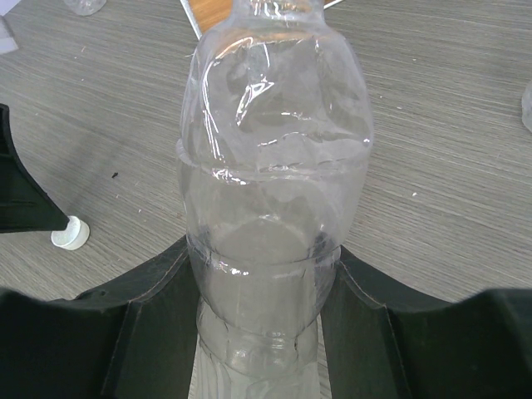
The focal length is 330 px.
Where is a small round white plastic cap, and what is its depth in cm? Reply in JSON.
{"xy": [71, 238], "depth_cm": 30.1}
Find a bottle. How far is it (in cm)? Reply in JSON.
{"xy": [274, 145], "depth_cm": 10.0}
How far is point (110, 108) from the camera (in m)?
0.391
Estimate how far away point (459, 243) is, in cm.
23.8
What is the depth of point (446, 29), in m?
0.333
